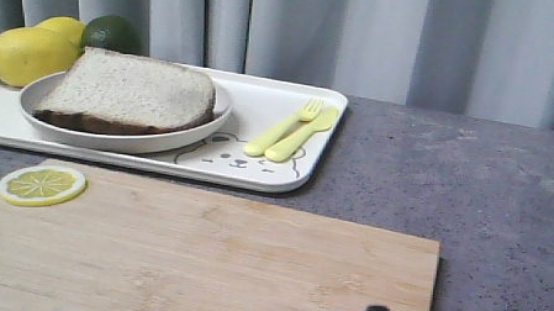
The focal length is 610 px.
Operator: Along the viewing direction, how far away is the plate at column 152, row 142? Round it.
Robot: roughly 21 inches
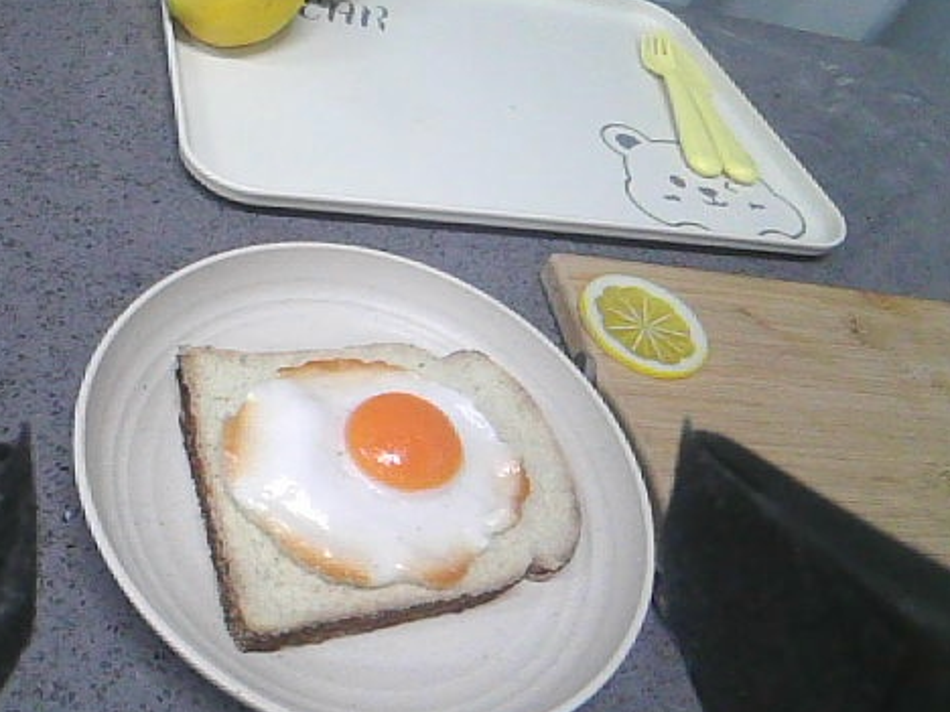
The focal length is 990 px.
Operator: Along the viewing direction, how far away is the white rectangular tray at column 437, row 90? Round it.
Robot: roughly 23 inches
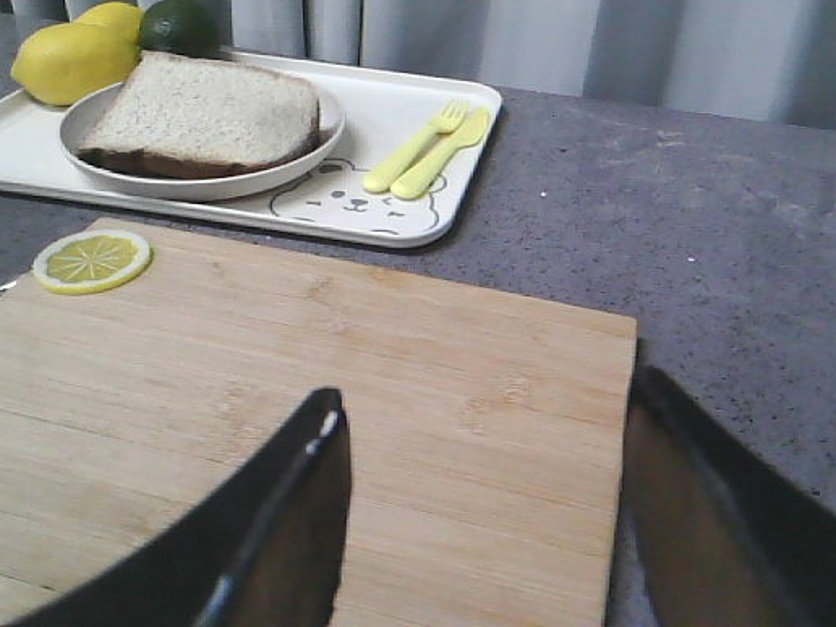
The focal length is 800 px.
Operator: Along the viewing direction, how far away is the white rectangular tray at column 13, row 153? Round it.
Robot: roughly 22 inches
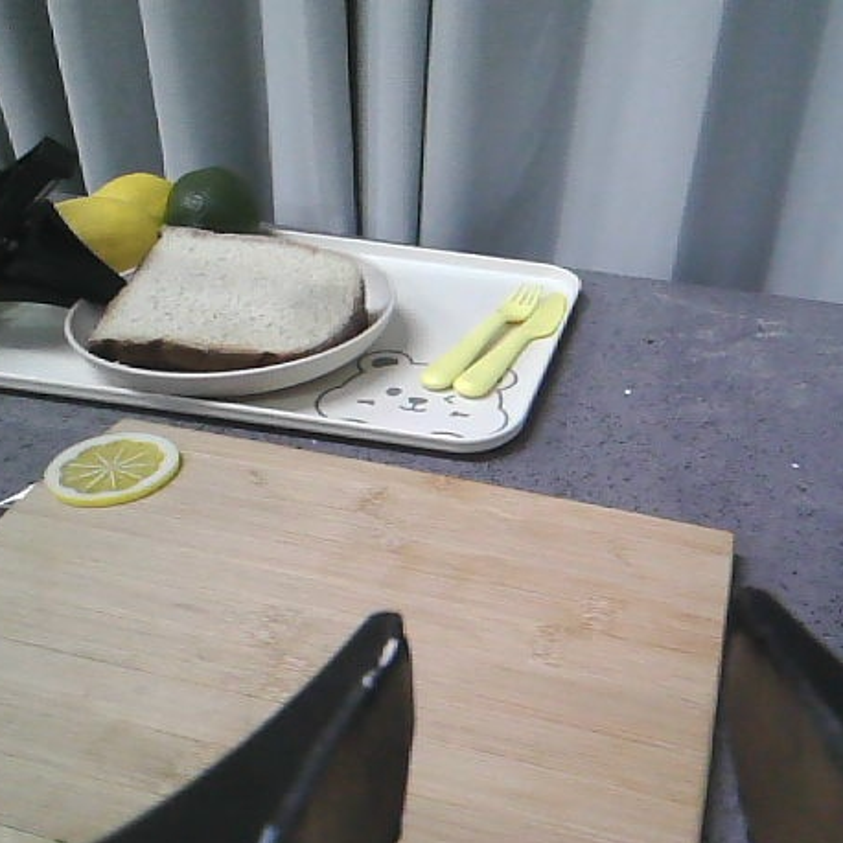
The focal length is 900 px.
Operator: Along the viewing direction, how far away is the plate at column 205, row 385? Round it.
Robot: roughly 20 inches
